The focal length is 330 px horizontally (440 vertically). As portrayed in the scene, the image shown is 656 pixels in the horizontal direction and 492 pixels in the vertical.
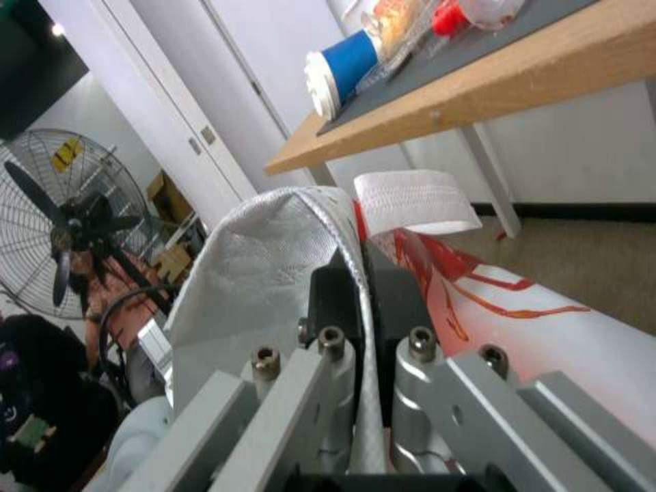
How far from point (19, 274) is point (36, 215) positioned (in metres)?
0.155

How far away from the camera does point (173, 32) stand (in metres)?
1.105

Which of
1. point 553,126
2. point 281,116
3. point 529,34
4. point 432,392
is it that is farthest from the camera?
point 281,116

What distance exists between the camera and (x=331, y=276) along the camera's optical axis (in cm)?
11.8

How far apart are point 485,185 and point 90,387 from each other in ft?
5.417

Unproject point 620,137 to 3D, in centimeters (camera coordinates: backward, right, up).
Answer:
(-82.0, 72.6, 20.6)

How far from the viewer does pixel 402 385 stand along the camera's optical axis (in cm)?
9.1

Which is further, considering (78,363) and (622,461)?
(78,363)

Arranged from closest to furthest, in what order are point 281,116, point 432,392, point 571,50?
point 432,392 → point 571,50 → point 281,116

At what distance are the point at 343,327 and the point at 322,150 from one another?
0.417 metres

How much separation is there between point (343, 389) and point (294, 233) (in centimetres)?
7.4

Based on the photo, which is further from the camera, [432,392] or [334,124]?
[334,124]

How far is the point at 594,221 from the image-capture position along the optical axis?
0.992 metres

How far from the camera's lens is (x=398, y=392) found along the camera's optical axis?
0.304 feet

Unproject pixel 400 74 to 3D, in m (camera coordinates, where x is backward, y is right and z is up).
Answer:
(-0.393, 0.085, 0.154)

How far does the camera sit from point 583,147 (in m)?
0.900

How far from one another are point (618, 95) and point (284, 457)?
40.61 inches

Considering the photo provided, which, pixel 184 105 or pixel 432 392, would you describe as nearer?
pixel 432 392

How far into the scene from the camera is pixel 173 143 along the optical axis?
43.22 inches

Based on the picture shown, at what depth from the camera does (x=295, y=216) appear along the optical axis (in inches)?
5.86

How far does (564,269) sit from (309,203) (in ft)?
3.599

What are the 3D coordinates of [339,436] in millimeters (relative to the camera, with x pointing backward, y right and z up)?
(-94, 3, -41)

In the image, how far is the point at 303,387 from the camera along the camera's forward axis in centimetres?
7.6
